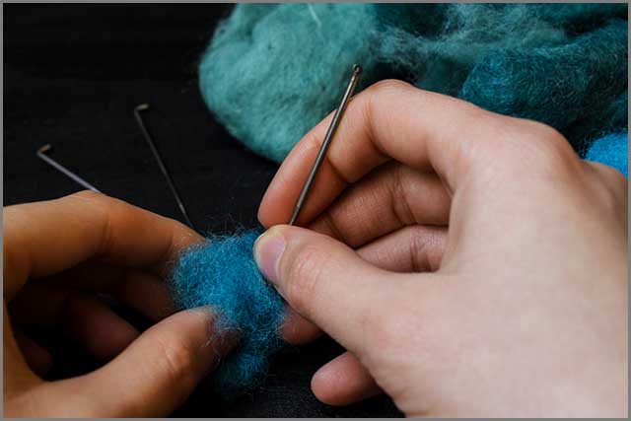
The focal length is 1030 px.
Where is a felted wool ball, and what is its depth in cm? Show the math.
Location: (233, 306)
Edge pixels: (211, 239), (256, 383)
Apparent size = √((256 - 211)² + (383 - 239)²) = 151 px
Real size ≈ 4.5 cm
Depth = focal length × real size / apparent size = 1030 × 4.5 / 151 = 30.7 cm
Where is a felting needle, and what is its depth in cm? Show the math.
Location: (326, 143)
Edge pixels: (291, 224), (358, 66)
Apparent size = √((358 - 291)² + (224 - 66)²) = 172 px
Real size ≈ 5.2 cm
Depth = focal length × real size / apparent size = 1030 × 5.2 / 172 = 31.1 cm
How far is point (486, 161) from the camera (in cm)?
26.1
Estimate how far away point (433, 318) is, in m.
0.247
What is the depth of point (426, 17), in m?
0.398
